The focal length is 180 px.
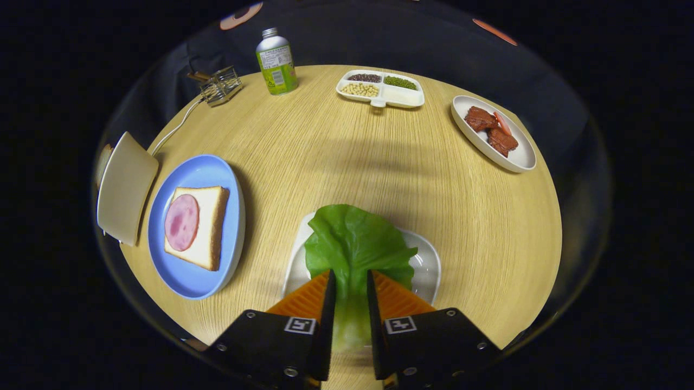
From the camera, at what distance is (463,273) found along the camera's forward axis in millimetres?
153

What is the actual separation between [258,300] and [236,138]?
0.905 feet

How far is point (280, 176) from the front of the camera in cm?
20.3

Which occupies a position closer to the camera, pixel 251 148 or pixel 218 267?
pixel 218 267

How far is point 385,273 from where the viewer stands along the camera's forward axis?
13.7cm

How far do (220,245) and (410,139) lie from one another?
28.5cm

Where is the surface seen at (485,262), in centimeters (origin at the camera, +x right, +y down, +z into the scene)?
(15.9, 8.3, 15.6)

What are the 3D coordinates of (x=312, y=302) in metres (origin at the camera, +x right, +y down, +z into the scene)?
(-0.024, 0.071, 0.092)

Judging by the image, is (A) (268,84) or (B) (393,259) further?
(A) (268,84)

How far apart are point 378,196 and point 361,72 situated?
33.9cm

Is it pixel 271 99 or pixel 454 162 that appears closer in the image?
pixel 454 162

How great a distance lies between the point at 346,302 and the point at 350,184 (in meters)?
0.138

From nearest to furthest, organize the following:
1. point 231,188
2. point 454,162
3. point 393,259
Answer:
1. point 393,259
2. point 231,188
3. point 454,162

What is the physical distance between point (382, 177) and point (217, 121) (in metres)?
0.371

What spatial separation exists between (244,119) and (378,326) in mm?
376

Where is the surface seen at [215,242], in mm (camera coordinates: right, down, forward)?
(-146, 50, 144)

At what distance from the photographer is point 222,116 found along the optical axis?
0.266m

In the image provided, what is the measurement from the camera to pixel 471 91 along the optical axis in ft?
1.145

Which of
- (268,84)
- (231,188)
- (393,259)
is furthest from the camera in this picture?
(268,84)

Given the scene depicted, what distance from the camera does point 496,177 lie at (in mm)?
203

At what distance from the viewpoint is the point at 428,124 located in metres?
0.239

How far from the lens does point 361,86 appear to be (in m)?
0.262

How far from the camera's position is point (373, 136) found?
22.7 cm
